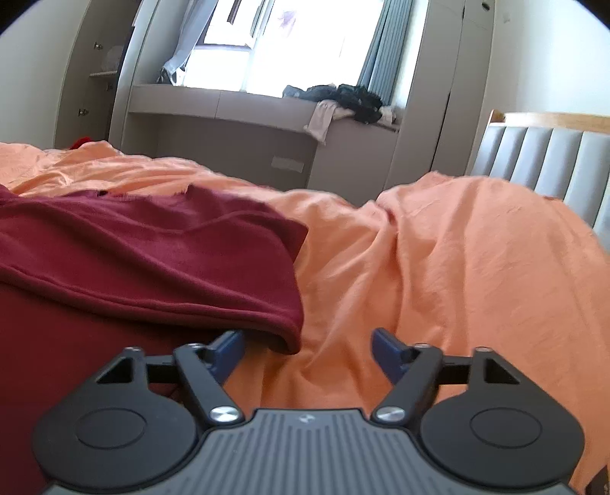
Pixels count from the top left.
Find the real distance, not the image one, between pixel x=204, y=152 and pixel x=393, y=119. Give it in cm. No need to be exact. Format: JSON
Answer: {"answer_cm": 148}
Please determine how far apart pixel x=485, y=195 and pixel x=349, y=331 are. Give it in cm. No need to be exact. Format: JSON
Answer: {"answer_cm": 43}
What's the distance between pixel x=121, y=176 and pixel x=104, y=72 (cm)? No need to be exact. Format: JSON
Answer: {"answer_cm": 205}
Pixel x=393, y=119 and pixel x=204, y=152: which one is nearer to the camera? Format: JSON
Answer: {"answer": "pixel x=393, y=119"}
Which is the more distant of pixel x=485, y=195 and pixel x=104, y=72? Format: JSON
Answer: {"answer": "pixel x=104, y=72"}
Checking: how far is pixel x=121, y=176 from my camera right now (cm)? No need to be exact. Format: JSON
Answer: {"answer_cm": 43}
